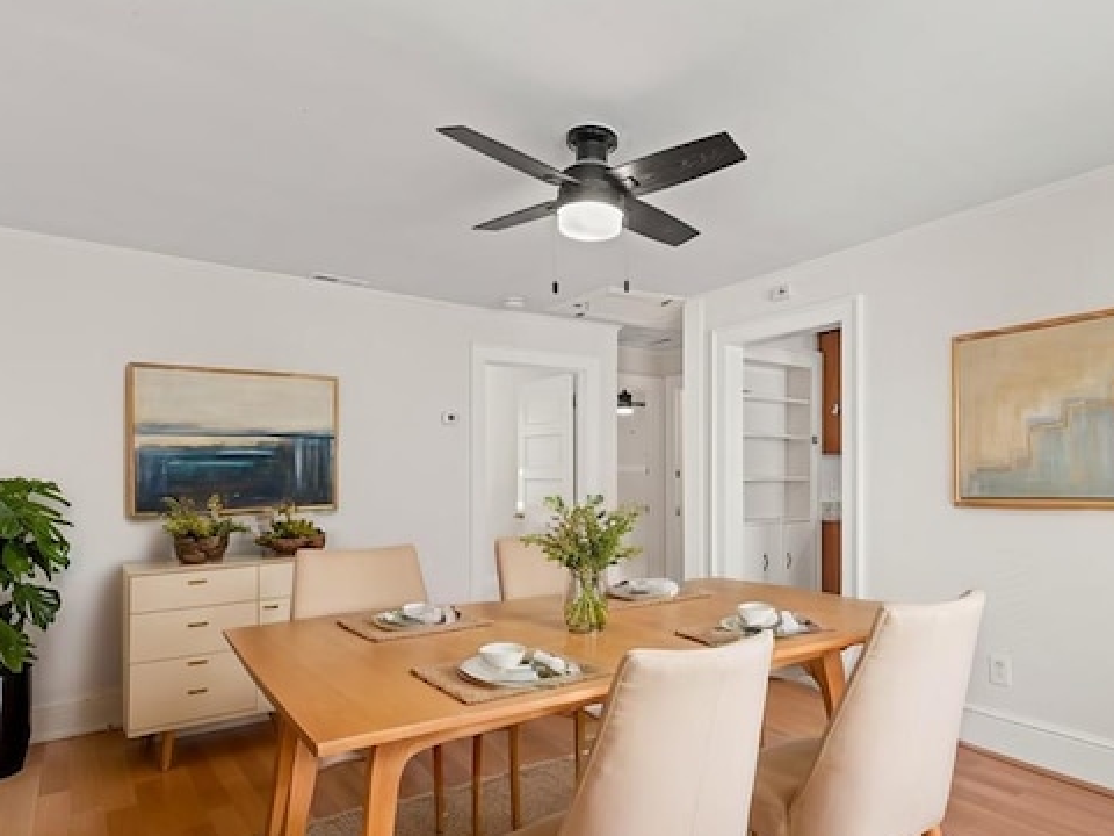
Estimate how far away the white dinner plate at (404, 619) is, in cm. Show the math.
Edges: (373, 620), (424, 620)
True size ≈ 15.3 cm
Size in the image = 424 − 373 = 51 px
Focal length ≈ 740 px
Distance from the camera = focal length × true size ÷ size in the image = 740 × 15.3 ÷ 51 = 222.0 cm
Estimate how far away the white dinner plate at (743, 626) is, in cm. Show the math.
Edges: (719, 620), (773, 629)
True size ≈ 15.5 cm
Size in the image = √((773 − 719)² + (629 − 620)²) = 55 px
Distance from the camera = focal length × true size ÷ size in the image = 740 × 15.5 ÷ 55 = 208.5 cm
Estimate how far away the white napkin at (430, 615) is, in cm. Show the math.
Edges: (399, 612), (460, 616)
True size ≈ 18.4 cm
Size in the image = √((460 − 399)² + (616 − 612)²) = 61 px
Distance from the camera = focal length × true size ÷ size in the image = 740 × 18.4 ÷ 61 = 223.2 cm
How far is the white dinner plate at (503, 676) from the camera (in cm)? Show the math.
Edges: (457, 666), (540, 679)
True size ≈ 18.4 cm
Size in the image = √((540 − 457)² + (679 − 666)²) = 84 px
Distance from the camera = focal length × true size ÷ size in the image = 740 × 18.4 ÷ 84 = 162.1 cm
